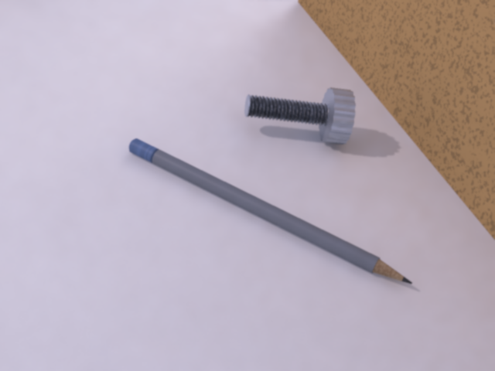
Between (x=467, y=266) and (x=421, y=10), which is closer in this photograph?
(x=467, y=266)

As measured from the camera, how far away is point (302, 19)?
1.785 feet

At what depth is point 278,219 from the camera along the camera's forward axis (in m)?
0.335

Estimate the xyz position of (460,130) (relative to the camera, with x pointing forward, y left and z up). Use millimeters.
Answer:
(384, -106, 28)

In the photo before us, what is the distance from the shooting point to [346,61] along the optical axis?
49.9 centimetres

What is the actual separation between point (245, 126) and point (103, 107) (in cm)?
7.4

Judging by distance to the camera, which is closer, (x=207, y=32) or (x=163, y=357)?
(x=163, y=357)

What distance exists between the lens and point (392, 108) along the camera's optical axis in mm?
446

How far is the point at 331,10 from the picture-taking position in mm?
519

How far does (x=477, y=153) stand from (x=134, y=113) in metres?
0.172

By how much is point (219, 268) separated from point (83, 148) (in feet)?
0.323

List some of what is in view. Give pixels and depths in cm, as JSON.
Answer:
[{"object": "pen", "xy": [264, 210], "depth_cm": 33.7}]

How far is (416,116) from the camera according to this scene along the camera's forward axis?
0.422 m

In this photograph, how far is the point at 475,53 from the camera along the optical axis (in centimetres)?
37.2

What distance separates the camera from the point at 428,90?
411mm

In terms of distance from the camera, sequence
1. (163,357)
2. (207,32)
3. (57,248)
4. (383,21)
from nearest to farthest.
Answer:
1. (163,357)
2. (57,248)
3. (383,21)
4. (207,32)

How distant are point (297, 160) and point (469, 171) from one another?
0.084 metres

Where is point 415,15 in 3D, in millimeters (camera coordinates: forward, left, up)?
(421, -92, 93)
